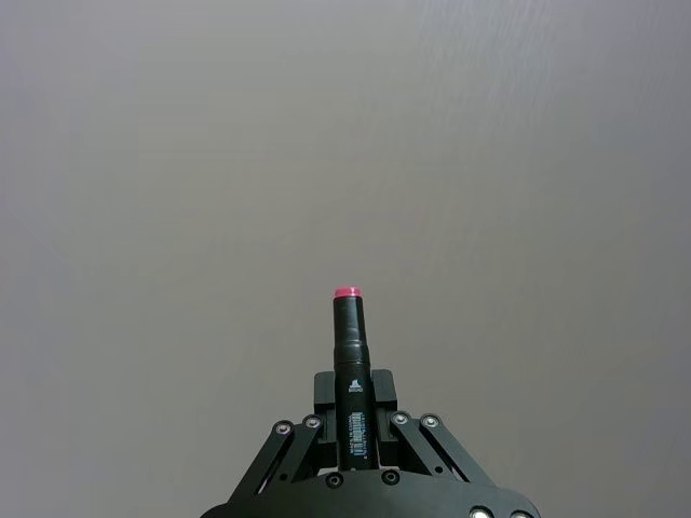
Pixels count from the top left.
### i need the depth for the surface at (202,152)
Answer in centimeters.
around 27.7 cm

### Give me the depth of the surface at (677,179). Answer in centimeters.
around 25.1 cm

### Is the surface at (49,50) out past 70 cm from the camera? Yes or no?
no

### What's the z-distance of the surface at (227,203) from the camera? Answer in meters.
around 0.273 m

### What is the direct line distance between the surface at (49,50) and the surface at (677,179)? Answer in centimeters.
around 43.3 cm

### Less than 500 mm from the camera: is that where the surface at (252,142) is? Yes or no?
yes

